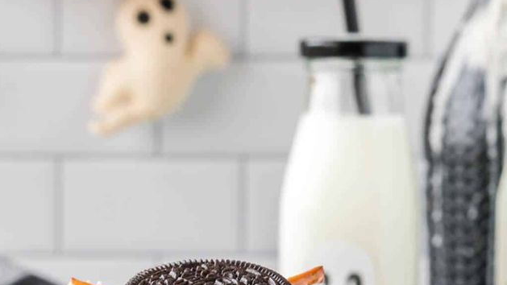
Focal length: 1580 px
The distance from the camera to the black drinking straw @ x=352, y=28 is 26 inches.
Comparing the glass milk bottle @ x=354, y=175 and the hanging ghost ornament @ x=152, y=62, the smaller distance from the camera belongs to the glass milk bottle.
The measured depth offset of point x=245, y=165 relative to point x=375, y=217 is 14 inches.
